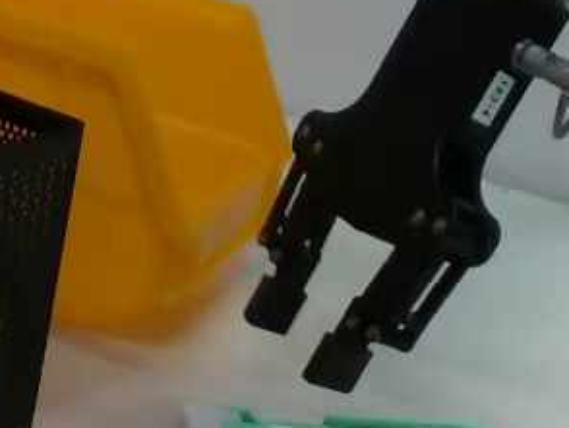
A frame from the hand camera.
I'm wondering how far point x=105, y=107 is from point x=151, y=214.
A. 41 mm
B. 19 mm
A

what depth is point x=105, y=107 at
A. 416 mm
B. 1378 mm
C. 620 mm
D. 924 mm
A

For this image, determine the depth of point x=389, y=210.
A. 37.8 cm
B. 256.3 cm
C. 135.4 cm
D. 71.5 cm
A

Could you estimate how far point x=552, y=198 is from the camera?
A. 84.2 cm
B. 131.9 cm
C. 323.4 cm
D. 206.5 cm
A

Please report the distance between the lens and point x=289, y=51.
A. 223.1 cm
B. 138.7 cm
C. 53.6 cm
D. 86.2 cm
D

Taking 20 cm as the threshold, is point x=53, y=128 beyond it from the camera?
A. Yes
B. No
A

